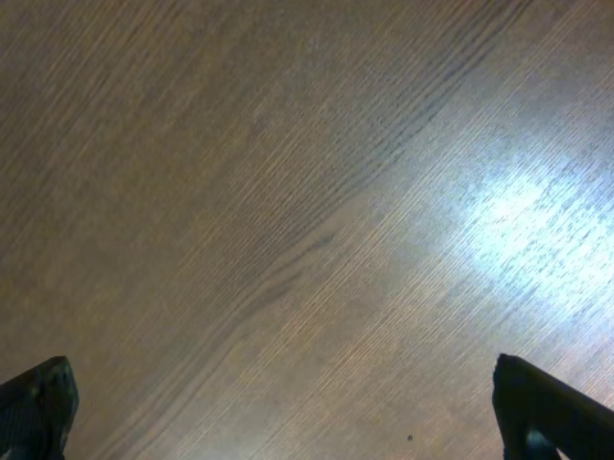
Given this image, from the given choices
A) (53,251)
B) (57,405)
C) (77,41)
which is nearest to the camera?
(57,405)

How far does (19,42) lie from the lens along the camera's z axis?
0.244 m

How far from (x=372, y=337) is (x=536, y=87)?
0.689ft

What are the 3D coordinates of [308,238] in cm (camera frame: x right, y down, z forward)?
(0.0, 0.6, 29.7)

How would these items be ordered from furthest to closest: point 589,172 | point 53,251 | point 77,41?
point 589,172 → point 53,251 → point 77,41

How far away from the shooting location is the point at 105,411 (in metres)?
0.306

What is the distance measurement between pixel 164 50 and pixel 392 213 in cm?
18.7

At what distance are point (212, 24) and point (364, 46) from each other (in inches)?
3.89

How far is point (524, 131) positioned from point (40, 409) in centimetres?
31.8

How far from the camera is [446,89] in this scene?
28.6cm

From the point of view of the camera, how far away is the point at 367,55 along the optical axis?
0.274 meters

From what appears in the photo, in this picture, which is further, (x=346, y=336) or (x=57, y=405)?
(x=346, y=336)

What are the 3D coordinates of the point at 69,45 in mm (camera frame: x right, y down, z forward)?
(-149, -116, 248)

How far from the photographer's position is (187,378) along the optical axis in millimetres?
309

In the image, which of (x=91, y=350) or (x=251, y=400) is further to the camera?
(x=251, y=400)

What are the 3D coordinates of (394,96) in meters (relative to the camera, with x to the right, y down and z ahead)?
(0.058, -0.089, 0.282)

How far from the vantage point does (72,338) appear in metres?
0.290

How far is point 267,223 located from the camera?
29.0cm

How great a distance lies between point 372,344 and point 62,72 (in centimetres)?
28.6

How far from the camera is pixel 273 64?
0.267 m

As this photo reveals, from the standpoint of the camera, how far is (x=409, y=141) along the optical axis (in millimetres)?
290

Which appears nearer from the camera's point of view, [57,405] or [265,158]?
[57,405]

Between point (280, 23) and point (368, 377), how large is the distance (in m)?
0.262
